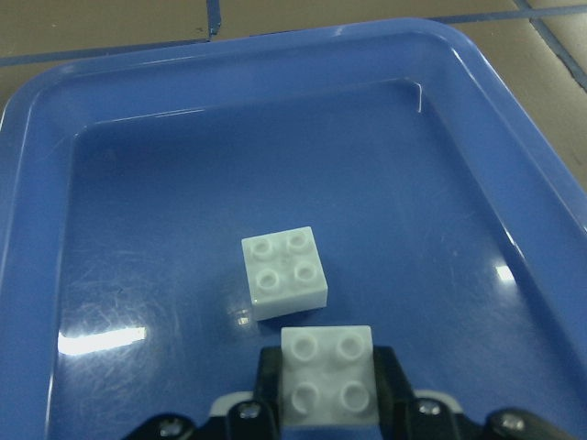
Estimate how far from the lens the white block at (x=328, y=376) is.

13.8 cm

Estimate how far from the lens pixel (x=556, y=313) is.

18.6 cm

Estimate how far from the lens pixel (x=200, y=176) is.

23.4 cm

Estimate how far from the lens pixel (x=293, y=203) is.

22.3 cm

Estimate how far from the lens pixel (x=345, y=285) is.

19.7 cm

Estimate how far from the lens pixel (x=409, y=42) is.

26.2 cm

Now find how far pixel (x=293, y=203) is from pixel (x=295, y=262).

5.1 cm

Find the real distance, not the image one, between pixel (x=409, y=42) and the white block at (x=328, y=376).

21.0 cm

